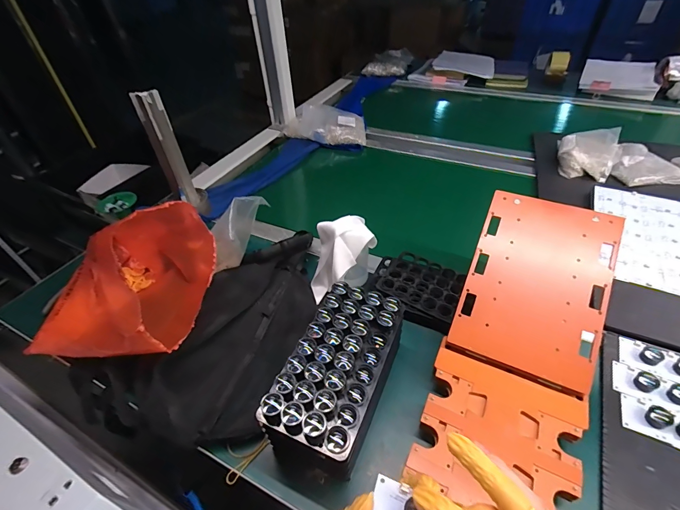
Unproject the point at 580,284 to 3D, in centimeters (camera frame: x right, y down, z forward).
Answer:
(29.9, 3.7, 41.8)

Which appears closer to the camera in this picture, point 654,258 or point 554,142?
point 654,258

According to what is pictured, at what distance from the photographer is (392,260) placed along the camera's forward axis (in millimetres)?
567

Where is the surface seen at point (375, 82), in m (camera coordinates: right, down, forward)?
(0.140, -0.672, 1.311)

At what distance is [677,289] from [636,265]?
0.059m

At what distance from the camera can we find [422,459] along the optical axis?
1.152 ft

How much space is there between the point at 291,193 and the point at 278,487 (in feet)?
2.974

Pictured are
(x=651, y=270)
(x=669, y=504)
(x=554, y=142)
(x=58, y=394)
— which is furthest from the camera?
(x=58, y=394)

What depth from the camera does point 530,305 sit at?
1.396 feet

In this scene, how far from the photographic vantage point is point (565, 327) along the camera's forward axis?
0.405 m

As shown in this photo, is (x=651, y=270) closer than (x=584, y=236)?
No

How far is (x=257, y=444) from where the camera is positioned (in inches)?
15.85

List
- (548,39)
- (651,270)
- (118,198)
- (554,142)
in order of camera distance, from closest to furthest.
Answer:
(651,270) < (118,198) < (554,142) < (548,39)

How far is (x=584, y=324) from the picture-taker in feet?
1.315

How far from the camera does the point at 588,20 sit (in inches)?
73.51

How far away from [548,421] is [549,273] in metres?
0.175

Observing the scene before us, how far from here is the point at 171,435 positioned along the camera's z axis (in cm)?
38.7

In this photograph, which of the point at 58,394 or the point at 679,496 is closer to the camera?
the point at 679,496

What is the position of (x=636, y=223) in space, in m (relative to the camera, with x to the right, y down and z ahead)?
(0.551, -0.059, 0.624)

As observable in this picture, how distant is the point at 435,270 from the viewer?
550mm

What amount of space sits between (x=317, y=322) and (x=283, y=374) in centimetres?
7.1

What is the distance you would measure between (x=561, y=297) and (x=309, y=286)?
13.85 inches

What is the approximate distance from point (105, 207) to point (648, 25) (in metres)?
2.627
